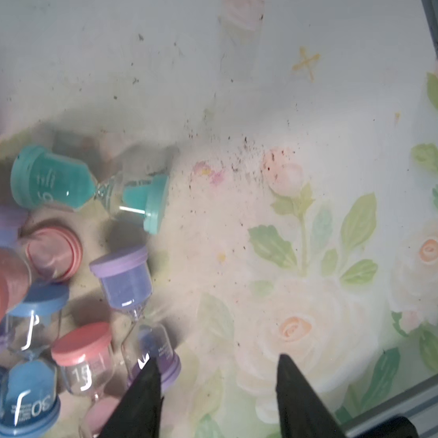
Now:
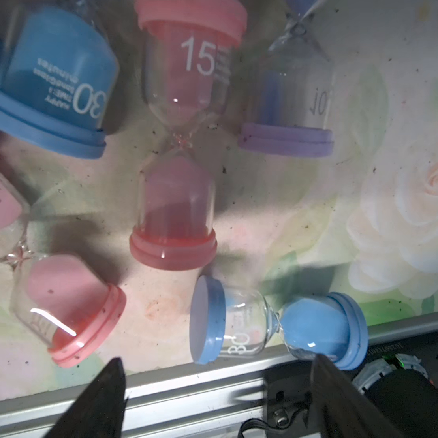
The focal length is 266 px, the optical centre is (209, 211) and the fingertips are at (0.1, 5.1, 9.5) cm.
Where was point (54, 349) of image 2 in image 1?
out of view
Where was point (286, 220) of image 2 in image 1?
[192, 396]
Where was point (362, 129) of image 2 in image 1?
[216, 326]
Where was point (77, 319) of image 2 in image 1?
out of view
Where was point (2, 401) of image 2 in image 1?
out of view
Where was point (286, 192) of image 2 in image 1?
[184, 380]
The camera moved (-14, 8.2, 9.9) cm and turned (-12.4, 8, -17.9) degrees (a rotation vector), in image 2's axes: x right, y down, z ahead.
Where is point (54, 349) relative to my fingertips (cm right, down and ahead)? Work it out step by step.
Same point in image 1: out of view, so can't triangulate
Estimated depth ≈ 12.4 cm
Right of the camera ≈ -7.3 cm
Down from the camera ≈ 6.0 cm
Offset = (right, down, depth) - fingertips = (-7.3, 6.0, 12.4) - (0.1, 5.1, 9.5) = (-7.4, 0.9, 2.9) cm
Between the fingers? no
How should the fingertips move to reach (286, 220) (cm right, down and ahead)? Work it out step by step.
Same point in image 1: (192, 396)
Lens distortion: small
With the camera's turn undone = (192, 396) rotated by (12.4, -8, 17.9) degrees = (115, 308)
Disparity in x = 115 - 286 = -171 px
Pixels from centre = 115 - 209 = -94 px
Depth = (focal length * move right - pixels from centre * move ahead) / disparity = (266 * (-14) - (-94) * 9.9) / (-171) = (-3724 - (-930.6)) / (-171) = -2793.4 / (-171) = 16.3 cm
Right of the camera = (x - centre x) * depth / focal length = (286 - 209) * 16.3 / 266 = 4.7 cm
Down from the camera = (y - centre y) * depth / focal length = (220 - 211) * 16.3 / 266 = 0.6 cm
Offset = (right, down, depth) - fingertips = (4.7, 0.6, 16.3) - (0.1, 5.1, 9.5) = (4.6, -4.5, 6.8) cm
Between the fingers? no
